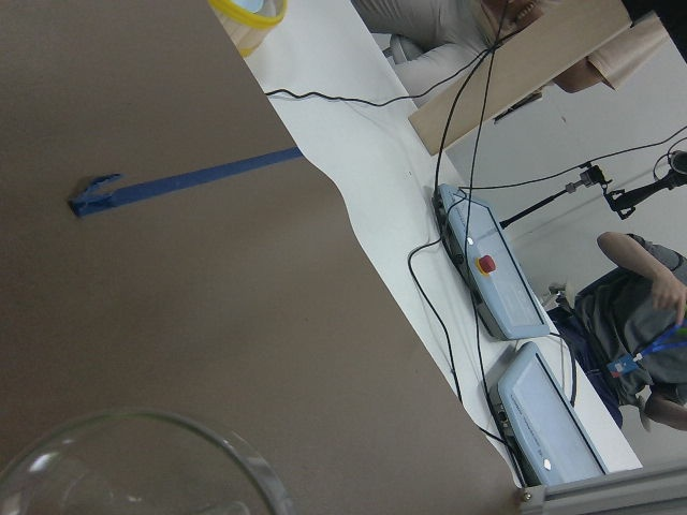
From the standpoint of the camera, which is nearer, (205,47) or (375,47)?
(205,47)

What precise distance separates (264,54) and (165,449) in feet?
2.039

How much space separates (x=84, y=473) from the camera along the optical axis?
0.676 ft

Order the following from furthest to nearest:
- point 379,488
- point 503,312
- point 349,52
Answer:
point 349,52
point 503,312
point 379,488

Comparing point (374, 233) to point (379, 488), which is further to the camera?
point (374, 233)

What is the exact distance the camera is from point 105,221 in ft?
0.879

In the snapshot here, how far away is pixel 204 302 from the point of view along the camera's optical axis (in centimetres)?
29.3

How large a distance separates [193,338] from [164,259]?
0.049 m

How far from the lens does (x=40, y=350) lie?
0.214 m

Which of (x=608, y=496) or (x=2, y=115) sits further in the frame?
(x=608, y=496)

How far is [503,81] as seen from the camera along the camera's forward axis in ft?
3.138

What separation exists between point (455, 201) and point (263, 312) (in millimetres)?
681

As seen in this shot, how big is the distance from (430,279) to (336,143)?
0.843ft

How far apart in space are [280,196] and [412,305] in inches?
14.34

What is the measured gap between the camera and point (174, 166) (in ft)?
1.063

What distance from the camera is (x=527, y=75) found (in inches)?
36.78

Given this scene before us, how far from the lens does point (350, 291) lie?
1.331ft

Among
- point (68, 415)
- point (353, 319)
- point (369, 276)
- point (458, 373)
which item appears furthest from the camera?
point (458, 373)

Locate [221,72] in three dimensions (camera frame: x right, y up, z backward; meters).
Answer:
(-0.101, 0.155, -0.412)

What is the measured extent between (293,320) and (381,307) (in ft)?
0.366

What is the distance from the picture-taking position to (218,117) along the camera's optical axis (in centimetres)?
38.2

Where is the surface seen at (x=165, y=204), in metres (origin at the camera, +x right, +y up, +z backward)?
(-0.108, 0.034, -0.304)

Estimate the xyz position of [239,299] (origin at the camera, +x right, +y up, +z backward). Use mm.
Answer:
(-65, -25, -313)
